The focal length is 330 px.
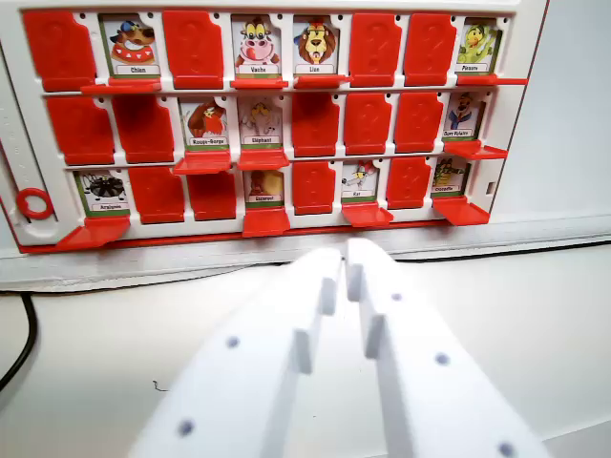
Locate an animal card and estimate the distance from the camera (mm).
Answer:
(360,178), 219 mm

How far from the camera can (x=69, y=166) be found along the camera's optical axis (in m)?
0.187

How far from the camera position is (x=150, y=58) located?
0.174 metres

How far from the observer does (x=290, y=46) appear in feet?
0.589

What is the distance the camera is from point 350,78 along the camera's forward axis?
185mm

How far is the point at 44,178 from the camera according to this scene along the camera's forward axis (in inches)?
7.39

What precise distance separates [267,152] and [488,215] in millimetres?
148

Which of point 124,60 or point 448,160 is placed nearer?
point 124,60

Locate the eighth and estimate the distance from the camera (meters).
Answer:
(460,210), 0.223 meters

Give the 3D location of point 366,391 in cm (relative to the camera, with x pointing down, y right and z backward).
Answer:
(11.6, 3.9, -21.9)

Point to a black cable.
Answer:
(31, 329)

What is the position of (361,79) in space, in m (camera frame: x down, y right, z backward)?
(-0.079, 0.031, -0.189)

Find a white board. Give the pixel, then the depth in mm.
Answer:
(320, 218), 224 mm

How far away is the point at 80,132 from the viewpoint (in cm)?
18.1

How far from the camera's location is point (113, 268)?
0.215 metres

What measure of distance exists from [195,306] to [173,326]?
0.70 inches

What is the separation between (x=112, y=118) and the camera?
18.1 centimetres

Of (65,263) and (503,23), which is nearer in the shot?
(503,23)

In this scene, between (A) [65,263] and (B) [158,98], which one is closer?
(B) [158,98]

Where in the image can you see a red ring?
(33, 202)

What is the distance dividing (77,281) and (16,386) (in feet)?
0.226

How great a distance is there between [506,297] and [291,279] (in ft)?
0.741
